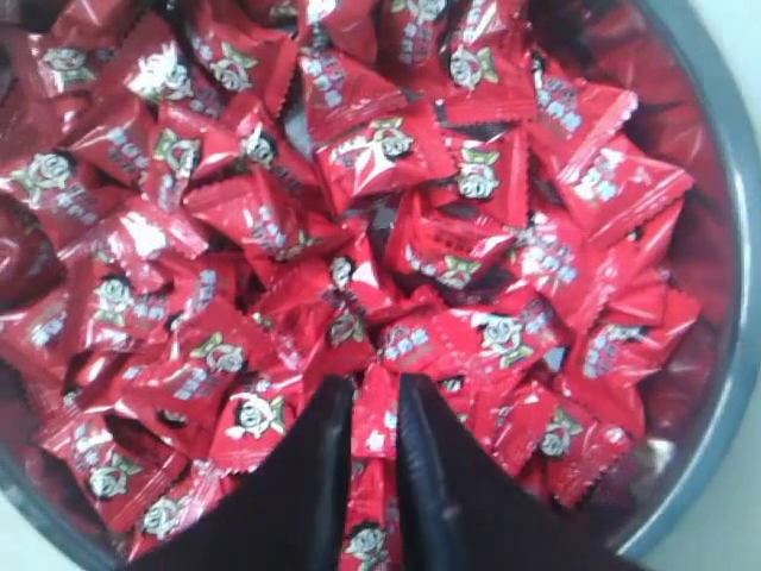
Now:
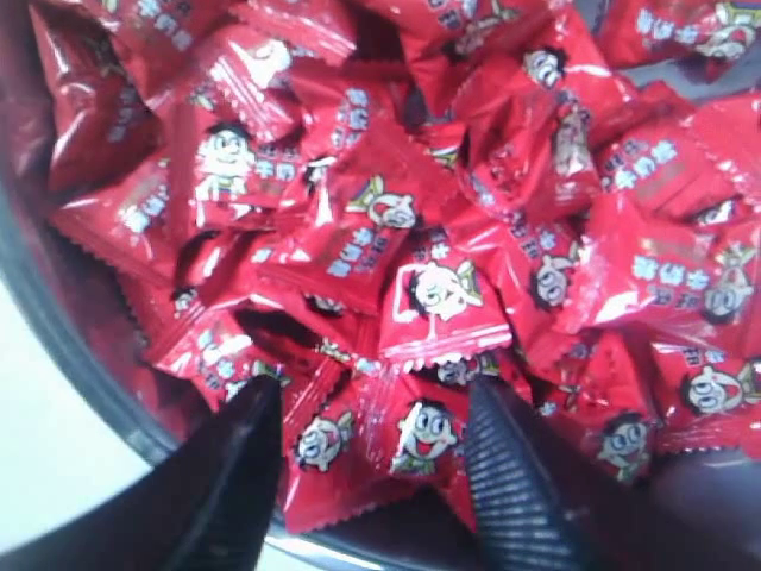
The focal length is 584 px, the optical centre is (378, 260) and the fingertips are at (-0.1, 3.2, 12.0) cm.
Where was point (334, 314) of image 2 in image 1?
[179, 424]
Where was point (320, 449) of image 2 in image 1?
[160, 521]
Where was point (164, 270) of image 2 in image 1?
[58, 372]
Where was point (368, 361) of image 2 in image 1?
[201, 461]
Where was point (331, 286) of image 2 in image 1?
[177, 405]
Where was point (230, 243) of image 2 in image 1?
[110, 359]
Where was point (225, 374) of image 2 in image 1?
[91, 461]
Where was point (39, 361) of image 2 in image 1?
out of view
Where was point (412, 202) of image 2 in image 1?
[242, 351]
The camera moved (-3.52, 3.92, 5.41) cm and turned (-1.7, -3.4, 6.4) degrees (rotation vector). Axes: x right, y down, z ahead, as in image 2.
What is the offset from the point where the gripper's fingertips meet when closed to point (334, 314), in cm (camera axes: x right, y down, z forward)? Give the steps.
In image 1: (179, 424)
Lens distortion: small
Corrected for the turn = (179, 424) rotated by (1.7, 3.4, -6.4) degrees = (236, 422)
Shift in y = 422 − 314 = 108 px
Pixels from centre = 422 − 260 = 162 px
Depth = (focal length × move down − pixels from centre × move ahead) ÷ shift = (584 × 3.92 − 162 × 5.41) ÷ 108 = (2289.28 − 876.42) ÷ 108 = 1412.86 ÷ 108 = 13.1 cm
Right of the camera = (x − centre x) × depth ÷ focal length = (334 − 378) × 13.1 ÷ 584 = -1.0 cm
Down from the camera = (y − centre y) × depth ÷ focal length = (314 − 260) × 13.1 ÷ 584 = 1.2 cm
Offset = (right, down, depth) − fingertips = (-1.0, 1.2, 13.1) − (-0.1, 3.2, 12.0) = (-0.9, -2.0, 1.1) cm
Between the fingers? no
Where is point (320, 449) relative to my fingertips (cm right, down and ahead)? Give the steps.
In image 1: (160, 521)
Lens distortion: small
Corrected for the turn = (160, 521) rotated by (1.7, 3.4, -6.4) degrees = (229, 516)
Shift in x = 229 − 320 = -91 px
Pixels from centre = 229 − 378 = -149 px
Depth = (focal length × move right − pixels from centre × move ahead) ÷ shift = (584 × (-3.52) − (-149) × 5.41) ÷ (-91) = (-2055.68 − (-806.09)) ÷ (-91) = -1249.59 ÷ (-91) = 13.7 cm
Right of the camera = (x − centre x) × depth ÷ focal length = (320 − 378) × 13.7 ÷ 584 = -1.4 cm
Down from the camera = (y − centre y) × depth ÷ focal length = (449 − 260) × 13.7 ÷ 584 = 4.4 cm
Offset = (right, down, depth) − fingertips = (-1.4, 4.4, 13.7) − (-0.1, 3.2, 12.0) = (-1.3, 1.2, 1.7) cm
Between the fingers? maybe
